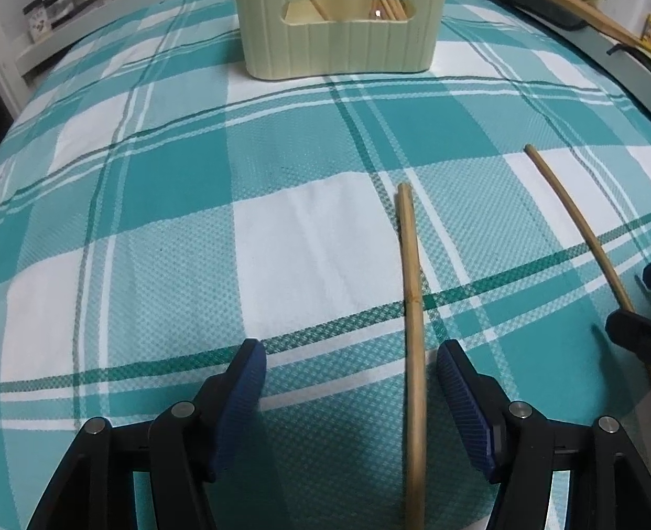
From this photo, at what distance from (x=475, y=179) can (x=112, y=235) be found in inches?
8.22

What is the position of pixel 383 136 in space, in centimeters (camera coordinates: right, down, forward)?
(3.4, -7.8, 18.3)

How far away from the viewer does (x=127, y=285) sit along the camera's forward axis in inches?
5.48

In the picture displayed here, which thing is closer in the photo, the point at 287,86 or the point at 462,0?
the point at 287,86

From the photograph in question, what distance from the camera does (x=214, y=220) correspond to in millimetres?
156

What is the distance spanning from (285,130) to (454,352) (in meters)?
0.157

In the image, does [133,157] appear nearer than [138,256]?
No

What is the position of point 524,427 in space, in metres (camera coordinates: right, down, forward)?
(0.050, 0.042, 0.064)

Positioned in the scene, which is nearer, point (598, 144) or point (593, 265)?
point (593, 265)

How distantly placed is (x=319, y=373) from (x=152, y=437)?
0.069 meters

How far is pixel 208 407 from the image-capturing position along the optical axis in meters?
0.079

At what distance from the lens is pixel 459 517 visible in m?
0.087

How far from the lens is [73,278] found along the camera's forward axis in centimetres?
14.2

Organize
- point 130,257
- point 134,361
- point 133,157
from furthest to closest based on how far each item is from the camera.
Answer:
point 133,157, point 130,257, point 134,361

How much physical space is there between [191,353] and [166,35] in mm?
411

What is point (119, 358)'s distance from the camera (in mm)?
122

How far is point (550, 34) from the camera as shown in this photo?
334mm

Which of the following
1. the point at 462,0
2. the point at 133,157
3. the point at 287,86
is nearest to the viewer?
the point at 133,157

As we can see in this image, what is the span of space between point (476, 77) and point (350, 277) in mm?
224

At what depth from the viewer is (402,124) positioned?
189 millimetres

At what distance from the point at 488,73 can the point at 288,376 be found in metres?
0.294

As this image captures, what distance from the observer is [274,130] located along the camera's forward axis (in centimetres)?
18.8

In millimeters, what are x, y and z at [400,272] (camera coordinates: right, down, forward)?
(33, 3, 139)
